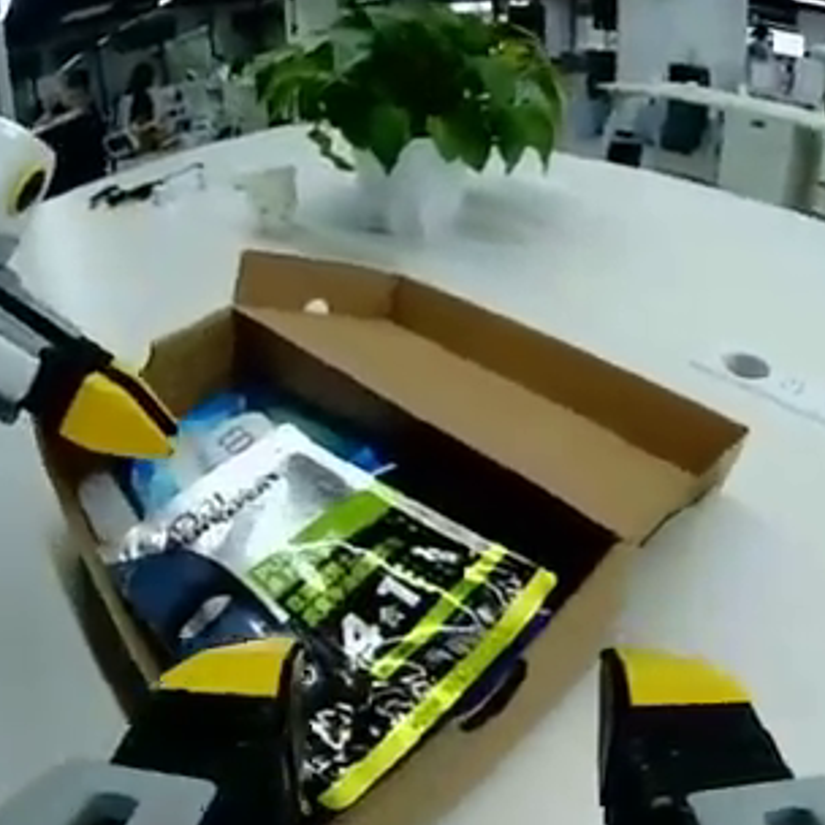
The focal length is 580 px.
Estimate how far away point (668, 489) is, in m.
0.272
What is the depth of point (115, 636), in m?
0.247
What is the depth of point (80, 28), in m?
4.321
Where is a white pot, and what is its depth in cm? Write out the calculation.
Location: (411, 199)
Opposite edges: (361, 198), (468, 181)
Size in pixels = sqrt((468 - 361)^2 + (198 - 181)^2) = 108 px
Physical size ≈ 13.8 cm
Depth = focal length * physical size / size in pixels = 580 * 13.8 / 108 = 74.1 cm
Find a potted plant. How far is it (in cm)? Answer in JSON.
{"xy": [435, 90], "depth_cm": 57.4}
